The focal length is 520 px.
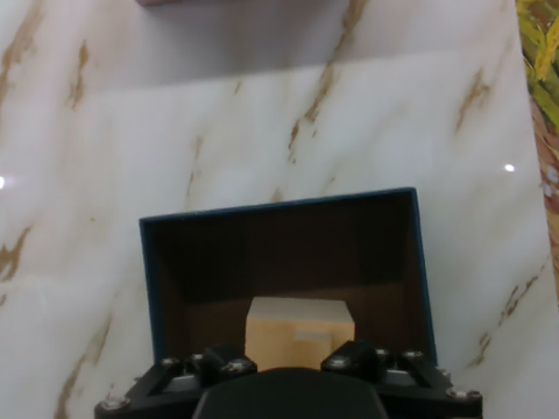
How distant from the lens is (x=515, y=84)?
1.093 ft

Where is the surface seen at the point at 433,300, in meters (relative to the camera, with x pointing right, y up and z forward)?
(0.100, -0.059, 0.340)

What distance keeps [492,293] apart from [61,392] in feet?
0.948

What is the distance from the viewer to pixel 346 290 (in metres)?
0.340

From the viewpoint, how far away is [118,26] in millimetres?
344

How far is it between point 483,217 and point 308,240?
0.377ft

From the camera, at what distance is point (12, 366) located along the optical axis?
0.355 metres

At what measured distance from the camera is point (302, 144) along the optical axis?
34.1 cm

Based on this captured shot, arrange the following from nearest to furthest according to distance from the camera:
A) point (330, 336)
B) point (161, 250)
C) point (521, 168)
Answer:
1. point (330, 336)
2. point (161, 250)
3. point (521, 168)

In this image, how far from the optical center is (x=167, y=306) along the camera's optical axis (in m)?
0.304

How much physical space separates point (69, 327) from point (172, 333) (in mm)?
88

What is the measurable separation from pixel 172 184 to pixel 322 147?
10.0 cm

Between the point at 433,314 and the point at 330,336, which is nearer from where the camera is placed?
the point at 330,336

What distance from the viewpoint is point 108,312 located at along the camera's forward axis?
0.350m

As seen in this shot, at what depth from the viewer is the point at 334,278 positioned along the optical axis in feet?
1.116

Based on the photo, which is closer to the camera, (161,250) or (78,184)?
(161,250)

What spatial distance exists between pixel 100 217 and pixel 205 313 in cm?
9.3

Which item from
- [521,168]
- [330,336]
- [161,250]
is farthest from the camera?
[521,168]

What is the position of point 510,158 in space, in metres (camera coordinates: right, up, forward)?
(0.149, 0.033, 0.335)

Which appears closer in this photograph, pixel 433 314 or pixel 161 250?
pixel 161 250

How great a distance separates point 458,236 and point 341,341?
0.380ft

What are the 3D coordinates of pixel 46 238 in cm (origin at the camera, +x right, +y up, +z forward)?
(-15.2, -1.9, 35.1)

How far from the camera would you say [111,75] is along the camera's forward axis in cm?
34.5
